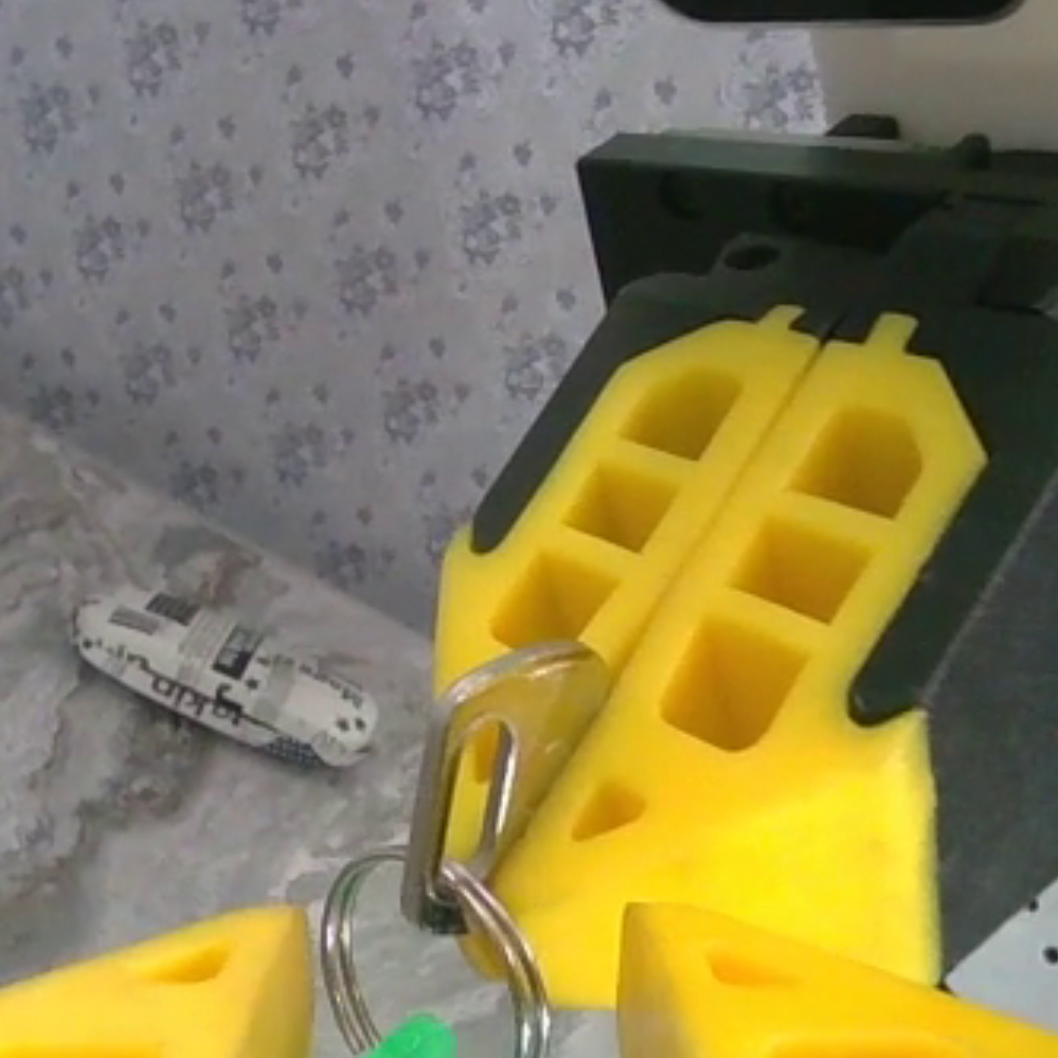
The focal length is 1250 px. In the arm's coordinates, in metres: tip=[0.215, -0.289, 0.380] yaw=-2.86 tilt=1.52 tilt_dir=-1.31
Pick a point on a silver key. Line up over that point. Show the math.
Silver key: at (490, 767)
Going straight down, the gripper lands: below the image
Gap right in the image ≈ 0.000 m
Gap up in the image ≈ 0.018 m
Image right, in the arm's axes = (cos(yaw), sin(yaw)) = (cos(-2.86), sin(-2.86)) = (-0.961, -0.278)
Image up, in the arm's axes = (-sin(yaw), cos(yaw)) = (0.278, -0.961)
Move = gap right × image right + gap up × image up = 0.000 × (-0.961, -0.278) + 0.018 × (0.278, -0.961) = (0.005, -0.017) m
Goal = tip + move = (0.215, -0.289) + (0.005, -0.017) = (0.220, -0.306) m
Length of the move = √(0.005² + (-0.017)²) = 0.018 m
Lined up before the move (within 0.02 m)? 0.018 < 0.02, so yes
